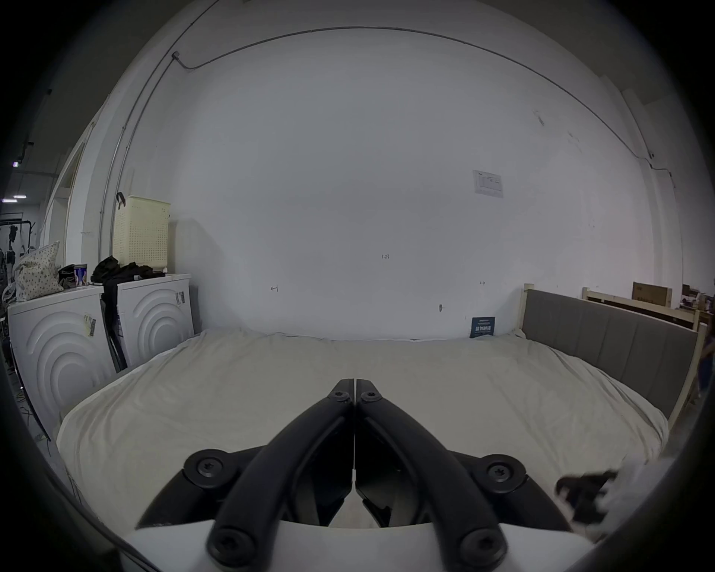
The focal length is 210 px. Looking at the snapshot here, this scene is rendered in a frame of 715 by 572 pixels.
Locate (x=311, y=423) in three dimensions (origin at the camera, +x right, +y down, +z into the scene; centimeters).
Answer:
(-1.7, 5.1, 6.7)

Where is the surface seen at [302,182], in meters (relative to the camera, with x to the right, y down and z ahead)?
(-0.325, -0.621, 1.131)

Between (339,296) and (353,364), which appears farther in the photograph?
(339,296)

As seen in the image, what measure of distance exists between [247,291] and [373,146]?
1.186m

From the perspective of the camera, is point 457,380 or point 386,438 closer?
point 386,438

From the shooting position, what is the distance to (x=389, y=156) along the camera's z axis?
1097 millimetres

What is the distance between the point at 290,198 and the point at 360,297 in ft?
2.346

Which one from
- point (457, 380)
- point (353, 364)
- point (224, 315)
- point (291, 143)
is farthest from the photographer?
point (224, 315)

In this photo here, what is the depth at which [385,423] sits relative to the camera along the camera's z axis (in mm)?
69

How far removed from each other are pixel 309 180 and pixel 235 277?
2.489 feet

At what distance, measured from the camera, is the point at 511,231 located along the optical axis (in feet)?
3.667

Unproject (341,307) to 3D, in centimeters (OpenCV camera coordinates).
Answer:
(-9.5, 11.8, 120.3)

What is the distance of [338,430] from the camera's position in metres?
0.071

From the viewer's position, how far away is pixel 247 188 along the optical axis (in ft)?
3.748

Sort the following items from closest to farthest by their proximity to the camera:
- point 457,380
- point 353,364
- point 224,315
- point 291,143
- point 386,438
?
point 386,438, point 457,380, point 353,364, point 291,143, point 224,315

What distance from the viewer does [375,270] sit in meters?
1.176

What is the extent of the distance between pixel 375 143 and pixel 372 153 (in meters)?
0.080

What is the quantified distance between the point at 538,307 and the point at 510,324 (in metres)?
0.278

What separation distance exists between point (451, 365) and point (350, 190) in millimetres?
1040

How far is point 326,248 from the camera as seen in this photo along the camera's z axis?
1.171 metres

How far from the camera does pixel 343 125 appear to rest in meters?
1.075

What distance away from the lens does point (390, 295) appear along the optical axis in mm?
1187

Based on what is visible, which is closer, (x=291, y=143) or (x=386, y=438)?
(x=386, y=438)
